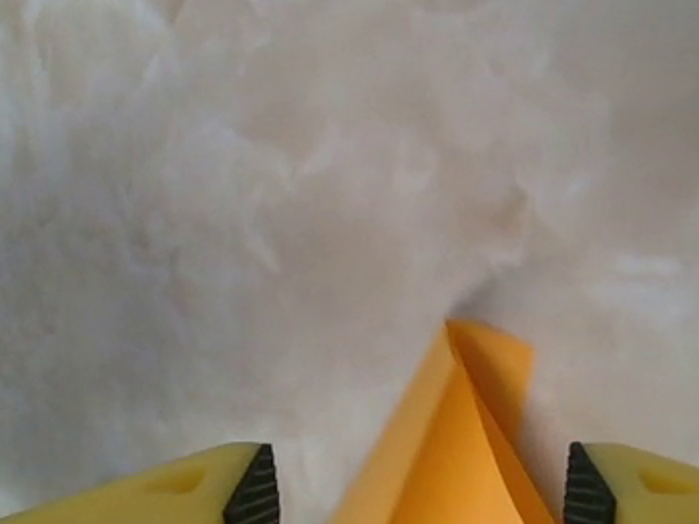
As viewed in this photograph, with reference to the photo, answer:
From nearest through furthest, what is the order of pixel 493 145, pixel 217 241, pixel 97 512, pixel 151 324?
pixel 97 512 < pixel 493 145 < pixel 217 241 < pixel 151 324

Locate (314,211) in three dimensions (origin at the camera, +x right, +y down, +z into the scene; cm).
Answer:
(-0.9, -1.4, 21.5)

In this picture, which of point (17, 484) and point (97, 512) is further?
point (17, 484)

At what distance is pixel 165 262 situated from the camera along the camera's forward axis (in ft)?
0.892

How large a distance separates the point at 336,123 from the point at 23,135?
0.197 metres

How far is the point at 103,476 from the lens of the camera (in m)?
0.318

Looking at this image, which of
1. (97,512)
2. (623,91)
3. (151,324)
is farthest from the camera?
(151,324)

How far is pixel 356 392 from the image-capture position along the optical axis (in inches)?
8.29

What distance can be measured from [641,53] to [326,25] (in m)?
0.090

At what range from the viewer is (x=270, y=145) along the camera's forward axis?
22.6cm

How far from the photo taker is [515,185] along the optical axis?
0.550 ft

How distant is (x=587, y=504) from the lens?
3.45 inches

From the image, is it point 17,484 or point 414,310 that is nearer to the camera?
point 414,310

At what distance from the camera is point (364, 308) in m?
0.205

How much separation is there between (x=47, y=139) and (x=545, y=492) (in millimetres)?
250

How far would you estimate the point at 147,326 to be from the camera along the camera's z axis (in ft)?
0.932

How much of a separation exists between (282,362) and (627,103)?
12.6 cm

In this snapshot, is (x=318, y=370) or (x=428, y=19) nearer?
(x=428, y=19)

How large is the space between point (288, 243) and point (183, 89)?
0.070m

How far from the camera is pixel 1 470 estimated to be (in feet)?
1.290

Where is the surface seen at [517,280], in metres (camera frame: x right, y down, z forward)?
(0.036, 0.004, 0.170)

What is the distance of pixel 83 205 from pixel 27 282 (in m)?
0.065

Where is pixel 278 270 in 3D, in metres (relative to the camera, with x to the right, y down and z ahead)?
(-0.020, 0.002, 0.229)
